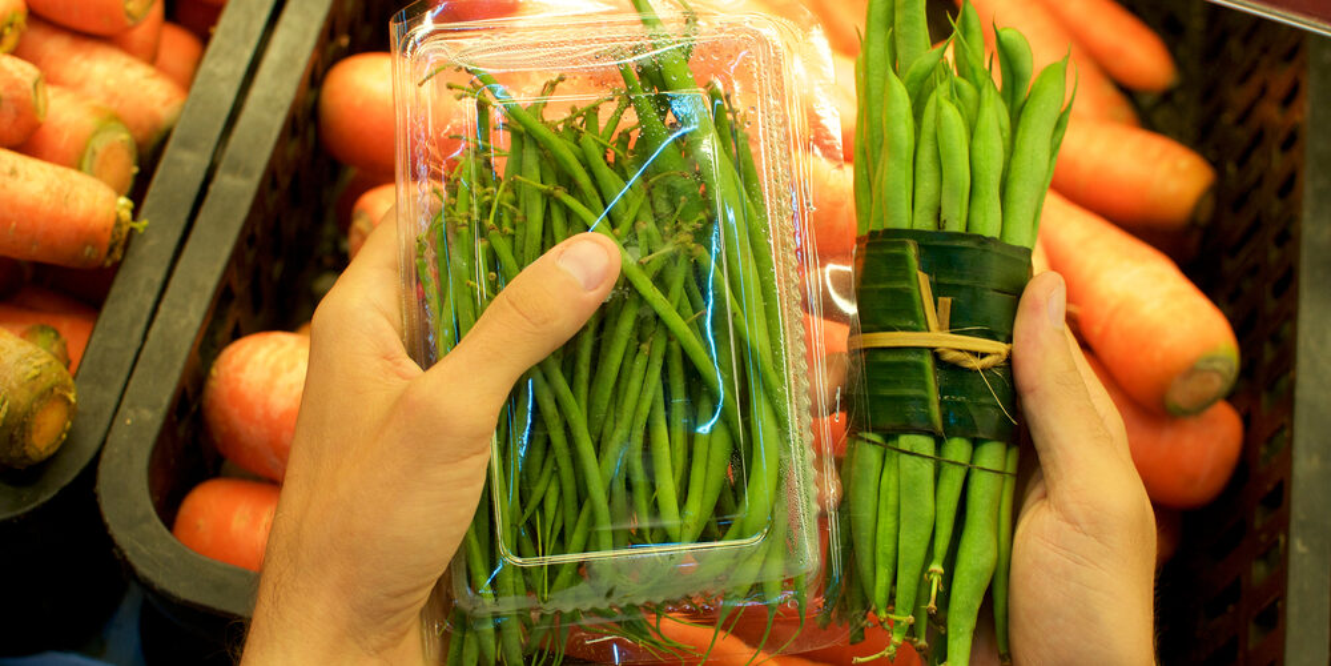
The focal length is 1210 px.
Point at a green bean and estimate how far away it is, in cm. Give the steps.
Location: (913, 525)
Endpoints: (900, 642), (919, 434)
Size in pixels = sqrt((919 - 900)^2 + (642 - 434)^2) = 209 px
True size: about 6.6 cm
Depth = focal length * true size / size in pixels = 1210 * 6.6 / 209 = 38.2 cm
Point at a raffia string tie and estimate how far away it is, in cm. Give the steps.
Location: (939, 337)
Endpoints: (851, 336), (1010, 352)
Size in pixels = sqrt((1010 - 851)^2 + (352 - 336)^2) = 160 px
True size: about 5.2 cm
Depth = focal length * true size / size in pixels = 1210 * 5.2 / 160 = 39.3 cm
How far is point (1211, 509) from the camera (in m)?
0.570
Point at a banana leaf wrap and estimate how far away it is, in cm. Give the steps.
Location: (972, 315)
Endpoints: (935, 434), (937, 232)
Size in pixels = sqrt((937 - 935)^2 + (434 - 232)^2) = 202 px
True size: about 6.6 cm
Depth = focal length * true size / size in pixels = 1210 * 6.6 / 202 = 39.5 cm
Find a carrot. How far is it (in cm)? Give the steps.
Location: (1141, 312)
Endpoints: (1045, 200), (1215, 400)
Size in pixels = sqrt((1215 - 1045)^2 + (400 - 200)^2) = 262 px
True size: about 11.8 cm
Depth = focal length * true size / size in pixels = 1210 * 11.8 / 262 = 54.5 cm
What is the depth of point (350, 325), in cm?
39.2
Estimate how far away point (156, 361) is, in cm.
51.9
